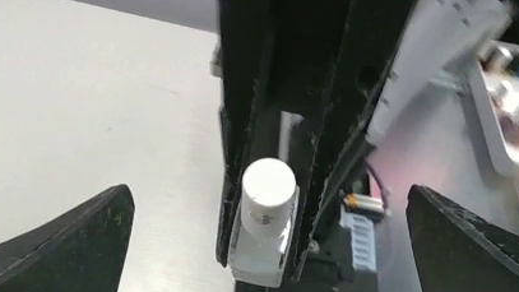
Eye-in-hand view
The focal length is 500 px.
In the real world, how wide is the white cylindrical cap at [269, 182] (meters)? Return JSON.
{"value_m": 0.015}

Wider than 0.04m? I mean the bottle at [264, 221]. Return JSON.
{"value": false}

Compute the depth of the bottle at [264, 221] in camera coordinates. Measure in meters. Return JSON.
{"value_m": 0.157}

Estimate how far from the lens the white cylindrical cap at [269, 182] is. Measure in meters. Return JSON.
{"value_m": 0.149}

